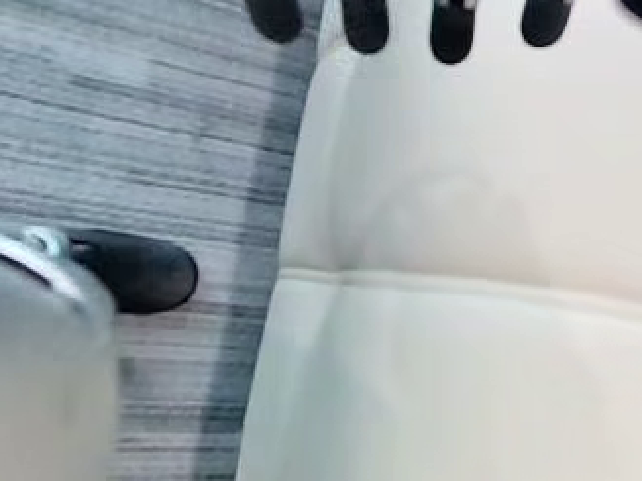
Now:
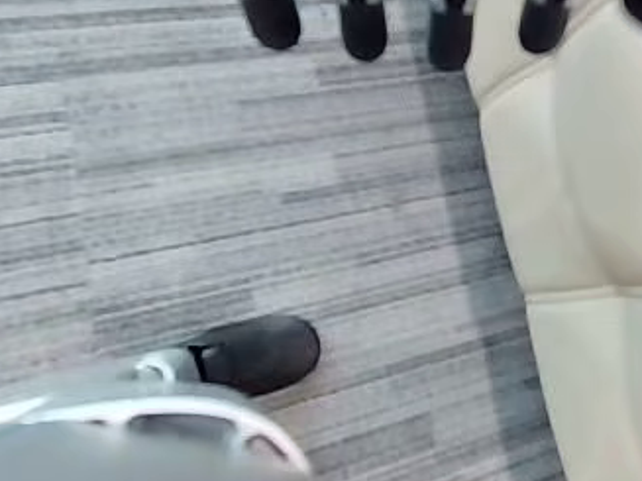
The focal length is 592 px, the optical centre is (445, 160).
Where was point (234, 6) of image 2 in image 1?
out of view
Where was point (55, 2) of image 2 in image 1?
out of view
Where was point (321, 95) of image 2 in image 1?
out of view
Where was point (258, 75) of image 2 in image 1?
out of view
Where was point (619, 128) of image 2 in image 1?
[371, 89]
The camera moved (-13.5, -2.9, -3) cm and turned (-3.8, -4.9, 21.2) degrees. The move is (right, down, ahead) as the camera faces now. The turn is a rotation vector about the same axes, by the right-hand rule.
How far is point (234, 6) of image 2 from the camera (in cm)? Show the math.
Match in image 1: out of view, so can't triangulate
Depth ≈ 60.5 cm
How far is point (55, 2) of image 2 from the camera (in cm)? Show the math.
Match in image 1: out of view, so can't triangulate
Depth ≈ 55.6 cm
